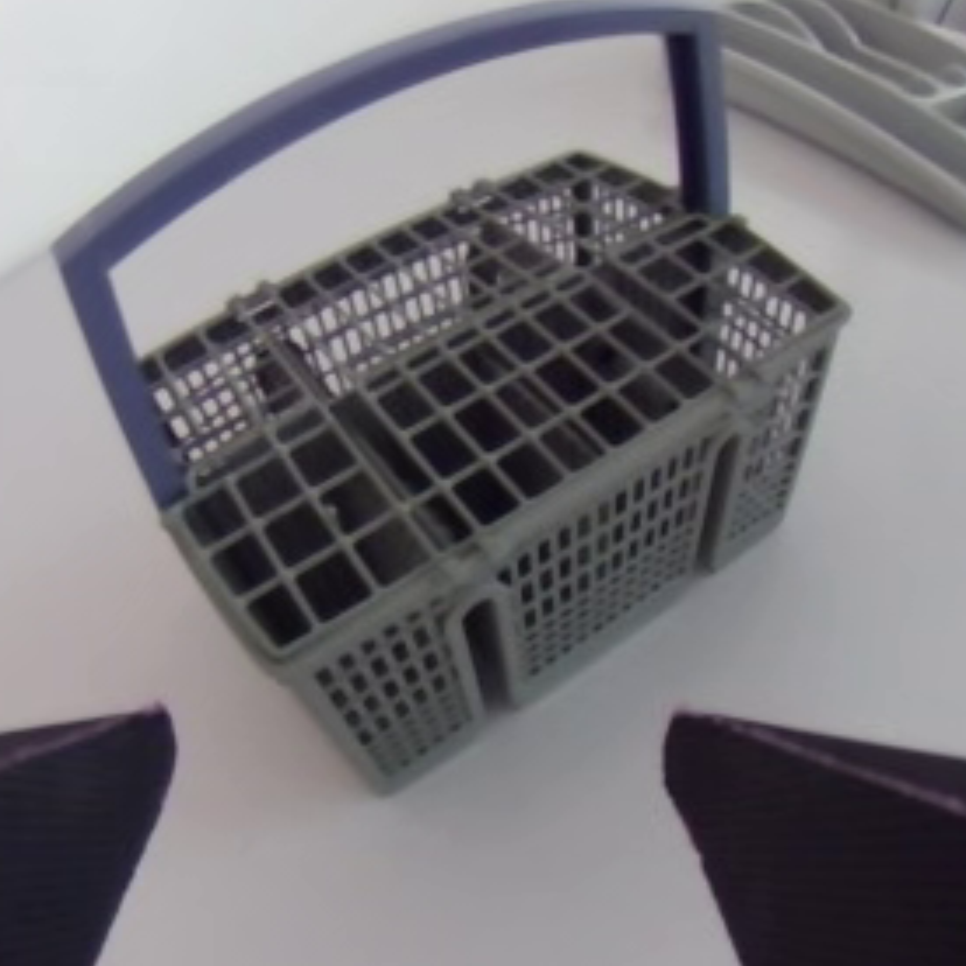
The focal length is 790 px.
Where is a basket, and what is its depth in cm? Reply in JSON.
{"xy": [470, 435], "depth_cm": 23.7}
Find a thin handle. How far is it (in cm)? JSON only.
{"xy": [337, 89], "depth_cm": 16.8}
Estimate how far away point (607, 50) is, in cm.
66.0
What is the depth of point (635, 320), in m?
0.242
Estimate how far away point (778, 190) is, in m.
0.475
